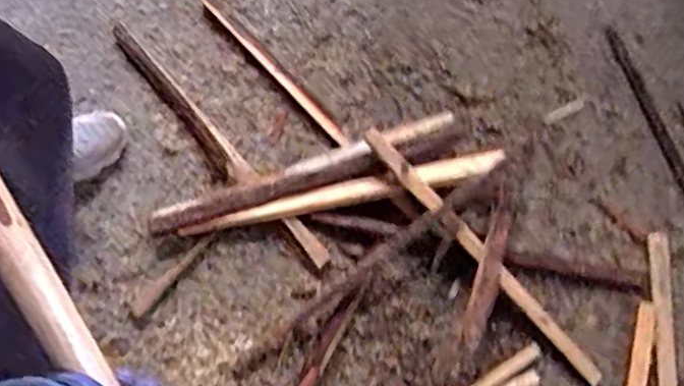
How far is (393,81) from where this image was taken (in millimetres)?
1043

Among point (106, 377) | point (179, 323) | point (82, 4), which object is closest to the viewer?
point (106, 377)

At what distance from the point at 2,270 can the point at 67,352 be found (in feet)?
0.214

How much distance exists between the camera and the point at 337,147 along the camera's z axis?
1.016 metres

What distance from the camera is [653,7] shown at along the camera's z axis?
1.121 meters

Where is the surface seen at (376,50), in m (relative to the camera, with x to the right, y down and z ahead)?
(0.055, -0.230, 1.058)

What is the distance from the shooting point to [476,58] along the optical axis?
105.1 centimetres

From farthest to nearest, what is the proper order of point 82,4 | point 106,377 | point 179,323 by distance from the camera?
point 82,4
point 179,323
point 106,377

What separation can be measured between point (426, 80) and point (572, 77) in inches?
9.76

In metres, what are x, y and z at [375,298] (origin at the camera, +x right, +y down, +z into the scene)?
(0.050, 0.158, 0.981)

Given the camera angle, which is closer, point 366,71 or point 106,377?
point 106,377

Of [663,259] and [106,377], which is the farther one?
[663,259]

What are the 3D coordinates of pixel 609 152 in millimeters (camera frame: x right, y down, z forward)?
(438, -67, 1075)

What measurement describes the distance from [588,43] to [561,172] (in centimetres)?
22.4

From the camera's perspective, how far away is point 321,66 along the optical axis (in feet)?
3.439

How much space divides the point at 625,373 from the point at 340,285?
446 mm

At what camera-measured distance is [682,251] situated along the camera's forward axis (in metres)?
1.058

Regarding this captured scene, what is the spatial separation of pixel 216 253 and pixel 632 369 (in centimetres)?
64.6

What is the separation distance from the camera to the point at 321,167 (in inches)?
38.99

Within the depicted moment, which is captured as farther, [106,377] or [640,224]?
[640,224]

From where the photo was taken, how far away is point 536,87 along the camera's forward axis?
3.537 feet

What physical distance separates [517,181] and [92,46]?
71.8 cm

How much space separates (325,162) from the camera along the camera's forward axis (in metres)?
0.990
